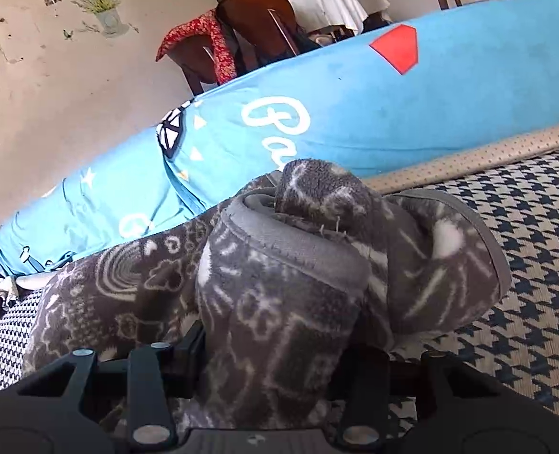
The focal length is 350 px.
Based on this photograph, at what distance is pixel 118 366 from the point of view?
8.4 centimetres

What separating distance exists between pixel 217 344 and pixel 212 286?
0.018 metres

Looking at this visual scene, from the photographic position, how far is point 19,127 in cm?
119.7

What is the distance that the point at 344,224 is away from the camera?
106 millimetres

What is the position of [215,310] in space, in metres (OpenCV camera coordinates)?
(-0.019, 0.025, 0.102)

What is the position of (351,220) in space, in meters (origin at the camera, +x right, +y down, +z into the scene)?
(0.022, -0.002, 0.107)

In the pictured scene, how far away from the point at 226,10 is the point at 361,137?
1.276 meters

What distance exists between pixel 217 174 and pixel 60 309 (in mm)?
317

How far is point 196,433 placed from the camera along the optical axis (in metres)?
0.054

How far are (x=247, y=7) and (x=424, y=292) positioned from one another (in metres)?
1.514

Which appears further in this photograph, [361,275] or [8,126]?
[8,126]

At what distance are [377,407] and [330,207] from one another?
0.202 ft

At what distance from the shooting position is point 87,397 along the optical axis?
0.213 feet

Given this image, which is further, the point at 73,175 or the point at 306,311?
the point at 73,175

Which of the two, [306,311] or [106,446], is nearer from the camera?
[106,446]

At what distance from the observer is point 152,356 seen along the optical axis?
0.084 m

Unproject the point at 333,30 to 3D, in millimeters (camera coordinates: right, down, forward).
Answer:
(290, -1012, 1629)

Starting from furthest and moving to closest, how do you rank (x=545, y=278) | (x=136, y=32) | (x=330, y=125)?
1. (x=136, y=32)
2. (x=330, y=125)
3. (x=545, y=278)

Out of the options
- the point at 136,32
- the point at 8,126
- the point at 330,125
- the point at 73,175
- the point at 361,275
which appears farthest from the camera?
the point at 136,32

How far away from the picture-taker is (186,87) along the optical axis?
76.96 inches

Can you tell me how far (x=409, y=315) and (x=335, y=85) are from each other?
0.350 m

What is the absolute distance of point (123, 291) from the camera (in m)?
0.199

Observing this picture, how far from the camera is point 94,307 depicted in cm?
19.1
